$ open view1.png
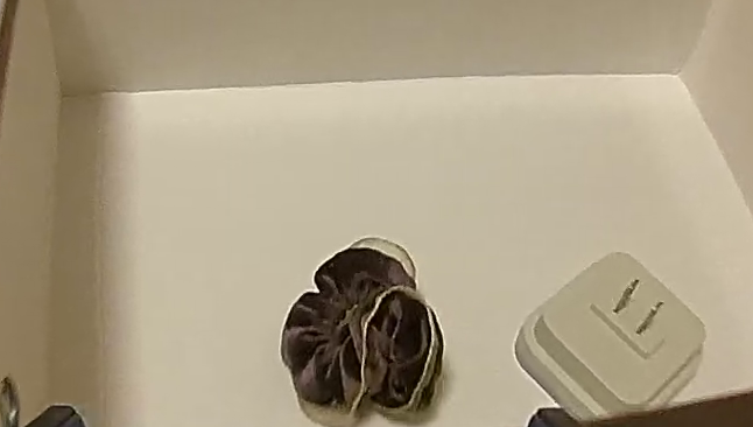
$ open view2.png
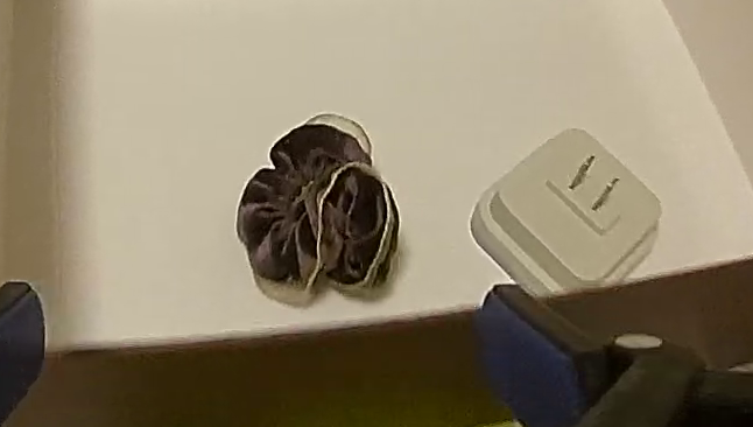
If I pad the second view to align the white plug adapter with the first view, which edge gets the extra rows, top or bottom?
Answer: Top
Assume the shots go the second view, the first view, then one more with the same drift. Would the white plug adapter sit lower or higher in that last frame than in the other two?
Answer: Lower
